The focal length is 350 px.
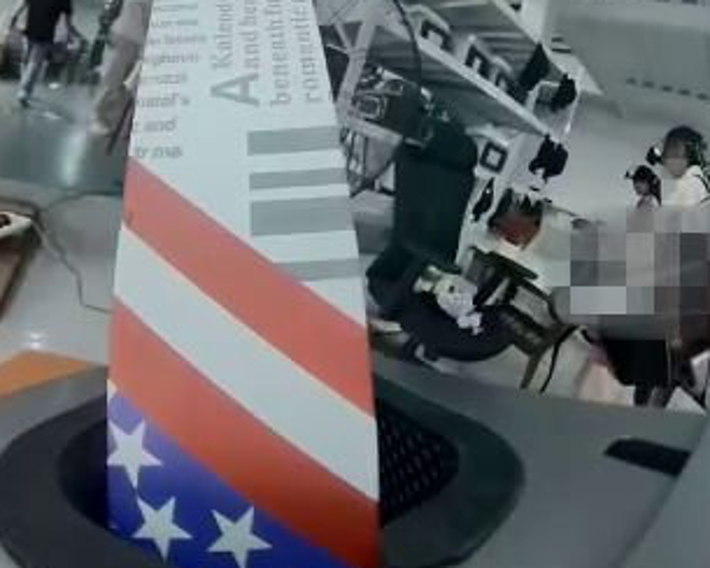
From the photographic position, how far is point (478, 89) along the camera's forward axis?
1.662 meters

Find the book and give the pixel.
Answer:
[243, 278]

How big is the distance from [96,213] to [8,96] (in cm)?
283.4

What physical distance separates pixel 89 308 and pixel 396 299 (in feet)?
3.987

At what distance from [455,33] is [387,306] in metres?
1.411

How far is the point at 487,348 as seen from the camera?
138.1 cm

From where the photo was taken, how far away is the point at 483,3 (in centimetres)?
144.9

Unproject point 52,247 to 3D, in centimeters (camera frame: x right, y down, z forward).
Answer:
(-143.4, -8.7, 130.3)

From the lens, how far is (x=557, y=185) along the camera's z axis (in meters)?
5.517

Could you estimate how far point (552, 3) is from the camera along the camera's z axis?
2327 millimetres

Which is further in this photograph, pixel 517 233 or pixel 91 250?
pixel 517 233

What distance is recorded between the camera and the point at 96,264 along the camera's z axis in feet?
4.645

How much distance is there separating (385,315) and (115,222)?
1.372 meters

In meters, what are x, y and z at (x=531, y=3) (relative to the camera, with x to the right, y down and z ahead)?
(1.676, -2.184, 2.362)

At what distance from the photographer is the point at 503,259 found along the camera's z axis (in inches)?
64.82

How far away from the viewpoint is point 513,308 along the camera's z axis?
2.244 metres
